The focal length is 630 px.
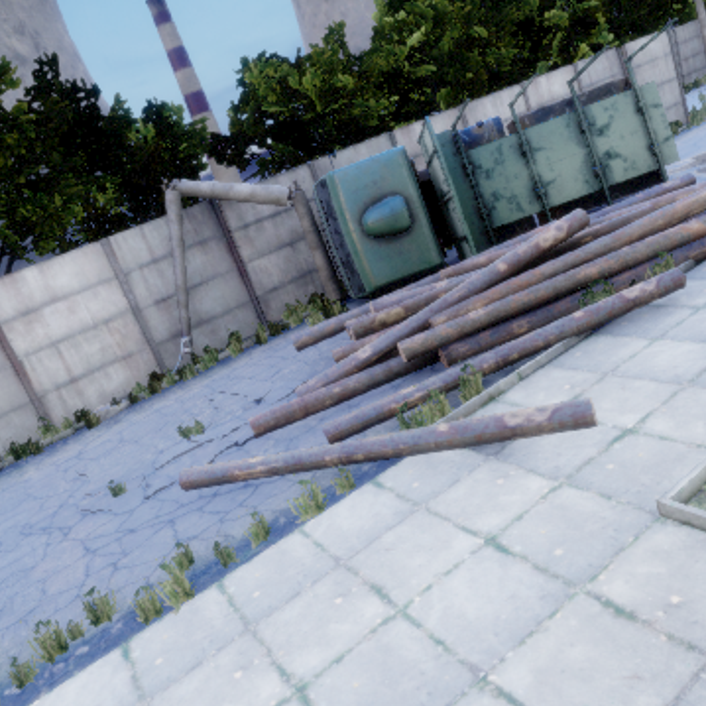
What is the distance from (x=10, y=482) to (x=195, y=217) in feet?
24.4

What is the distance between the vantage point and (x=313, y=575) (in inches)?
240

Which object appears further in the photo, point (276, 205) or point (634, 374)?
point (276, 205)

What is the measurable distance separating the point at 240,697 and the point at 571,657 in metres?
2.49

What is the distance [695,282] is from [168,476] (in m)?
8.48

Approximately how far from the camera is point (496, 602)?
494 centimetres

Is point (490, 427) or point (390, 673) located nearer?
point (390, 673)

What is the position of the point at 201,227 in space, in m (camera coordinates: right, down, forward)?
(-3.90, -3.26, 15.93)

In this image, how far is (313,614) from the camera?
556cm

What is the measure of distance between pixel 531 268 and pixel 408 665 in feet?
24.7

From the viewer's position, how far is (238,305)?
54.5 feet

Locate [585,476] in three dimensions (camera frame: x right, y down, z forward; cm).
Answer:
(217, 114, 600)

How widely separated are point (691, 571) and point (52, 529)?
27.7 ft

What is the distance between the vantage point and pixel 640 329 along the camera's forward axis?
8597 mm

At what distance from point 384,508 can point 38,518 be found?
20.8 feet

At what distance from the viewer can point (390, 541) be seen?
20.1 ft

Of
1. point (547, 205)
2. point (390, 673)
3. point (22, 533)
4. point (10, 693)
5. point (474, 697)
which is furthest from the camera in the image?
point (547, 205)

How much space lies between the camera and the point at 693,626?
4157 mm

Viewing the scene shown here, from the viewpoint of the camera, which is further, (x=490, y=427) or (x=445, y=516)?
(x=490, y=427)

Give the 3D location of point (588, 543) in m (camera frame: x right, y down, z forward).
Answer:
(1.89, 1.52, 5.17)

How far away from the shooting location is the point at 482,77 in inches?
785

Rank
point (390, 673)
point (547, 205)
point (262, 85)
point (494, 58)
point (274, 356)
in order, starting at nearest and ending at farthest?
point (390, 673) → point (274, 356) → point (547, 205) → point (262, 85) → point (494, 58)

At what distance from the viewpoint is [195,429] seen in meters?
10.9
